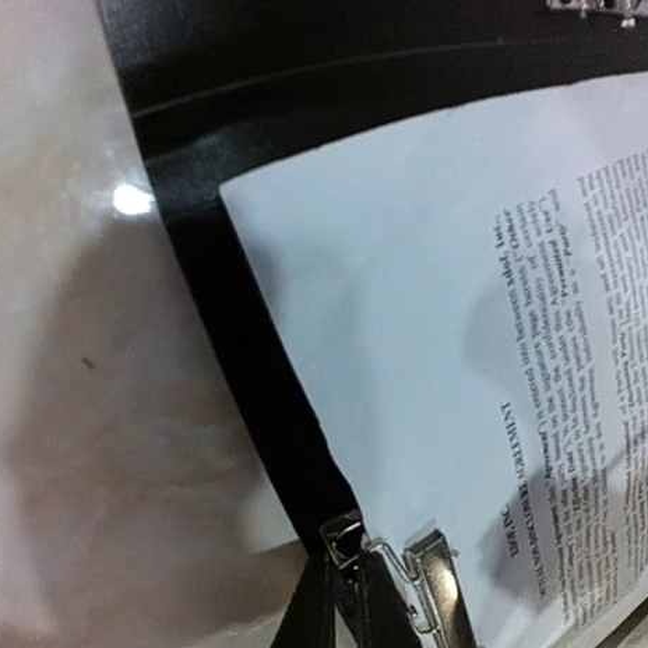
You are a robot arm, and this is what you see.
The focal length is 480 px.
**Give the fingertip-relative position of the sheet at [527, 292], gripper frame.**
1.6 inches to the right, 2.0 inches up and 1.5 inches forward

